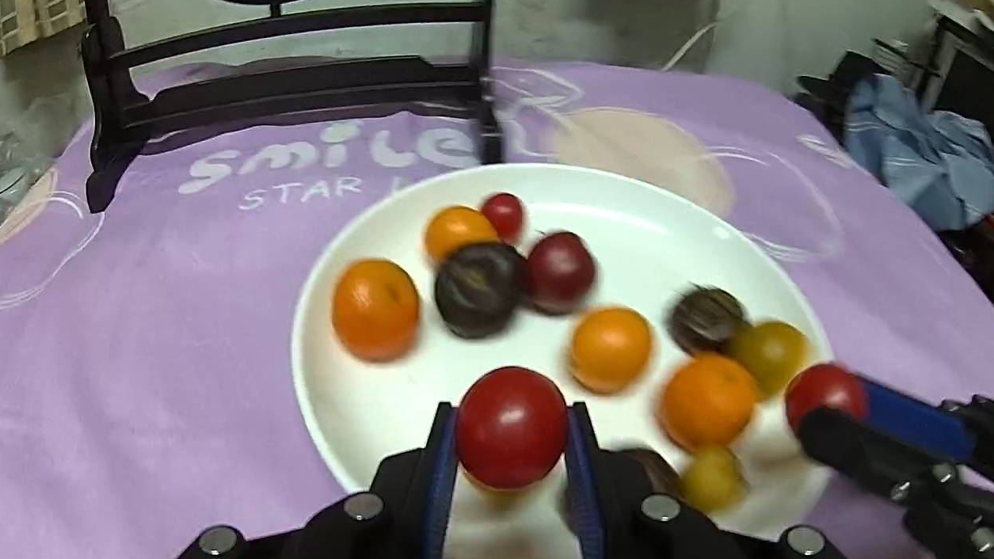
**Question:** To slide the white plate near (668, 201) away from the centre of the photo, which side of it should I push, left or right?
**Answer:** left

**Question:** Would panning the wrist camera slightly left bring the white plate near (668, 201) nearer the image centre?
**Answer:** no

